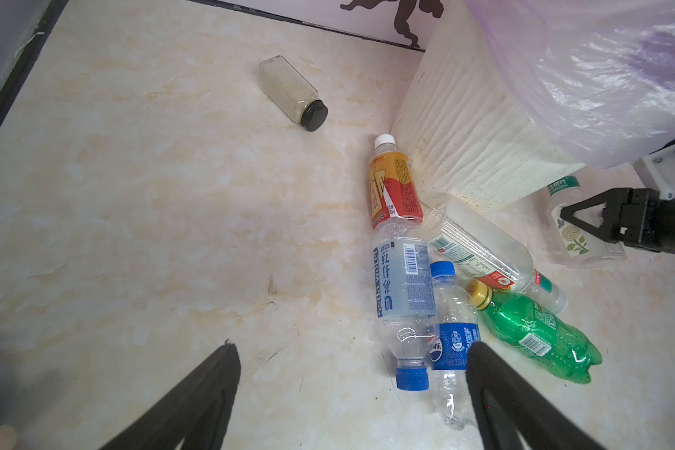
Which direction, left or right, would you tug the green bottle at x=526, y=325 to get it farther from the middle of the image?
right
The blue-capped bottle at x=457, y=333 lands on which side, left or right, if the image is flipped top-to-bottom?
right
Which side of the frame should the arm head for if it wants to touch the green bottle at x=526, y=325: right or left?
right
